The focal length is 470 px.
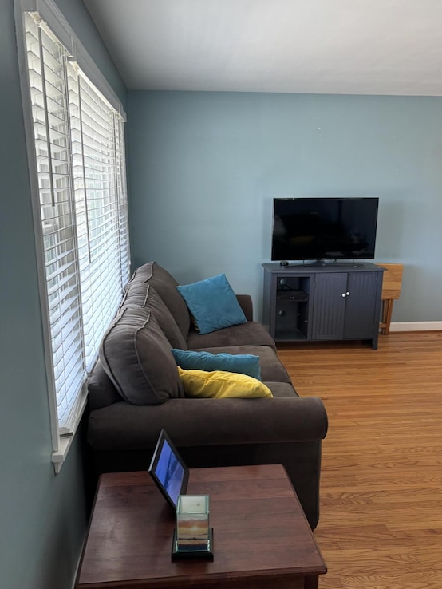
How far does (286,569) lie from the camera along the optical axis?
1233 mm

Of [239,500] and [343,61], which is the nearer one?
[239,500]

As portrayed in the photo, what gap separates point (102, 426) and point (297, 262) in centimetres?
335

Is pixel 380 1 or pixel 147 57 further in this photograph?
pixel 147 57

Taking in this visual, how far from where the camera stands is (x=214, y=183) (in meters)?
4.66

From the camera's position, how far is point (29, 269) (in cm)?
128

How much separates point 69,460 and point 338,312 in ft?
11.0

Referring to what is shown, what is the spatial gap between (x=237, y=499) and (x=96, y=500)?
17.9 inches

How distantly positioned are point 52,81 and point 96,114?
102cm

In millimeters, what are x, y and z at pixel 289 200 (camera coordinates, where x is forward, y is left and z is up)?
(4545, -659, 904)

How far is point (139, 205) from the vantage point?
4.62m

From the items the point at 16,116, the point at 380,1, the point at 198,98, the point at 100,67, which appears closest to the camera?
the point at 16,116

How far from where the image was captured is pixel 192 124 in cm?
453

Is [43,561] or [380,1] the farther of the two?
[380,1]

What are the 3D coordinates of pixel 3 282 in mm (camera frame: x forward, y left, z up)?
(1088, 502, 28)

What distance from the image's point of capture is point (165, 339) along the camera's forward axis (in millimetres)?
2375

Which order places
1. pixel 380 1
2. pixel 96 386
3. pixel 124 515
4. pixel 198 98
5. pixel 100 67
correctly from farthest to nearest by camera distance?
pixel 198 98 → pixel 100 67 → pixel 380 1 → pixel 96 386 → pixel 124 515

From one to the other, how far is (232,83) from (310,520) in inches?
140

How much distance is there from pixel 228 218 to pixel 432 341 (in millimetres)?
2489

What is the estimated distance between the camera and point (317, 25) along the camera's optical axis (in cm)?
265

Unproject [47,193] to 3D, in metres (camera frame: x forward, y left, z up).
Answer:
(1.61, 0.59, 0.34)

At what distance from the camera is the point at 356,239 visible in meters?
4.72

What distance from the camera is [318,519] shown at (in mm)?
2125
